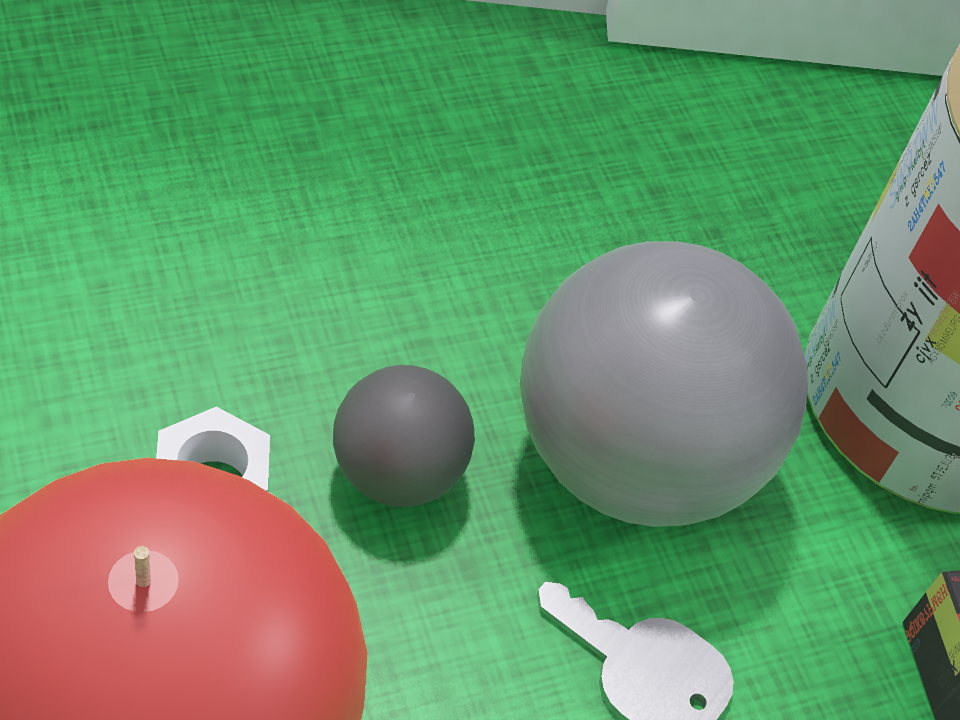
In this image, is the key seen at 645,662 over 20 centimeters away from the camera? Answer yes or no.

Yes.

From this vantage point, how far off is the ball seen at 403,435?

36 centimeters.

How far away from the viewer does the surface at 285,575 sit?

29 centimeters.

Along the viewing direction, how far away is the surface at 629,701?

36 centimeters.

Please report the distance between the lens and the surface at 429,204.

44 centimeters.

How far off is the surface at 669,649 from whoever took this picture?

37 centimeters.

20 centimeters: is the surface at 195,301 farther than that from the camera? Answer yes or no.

Yes.

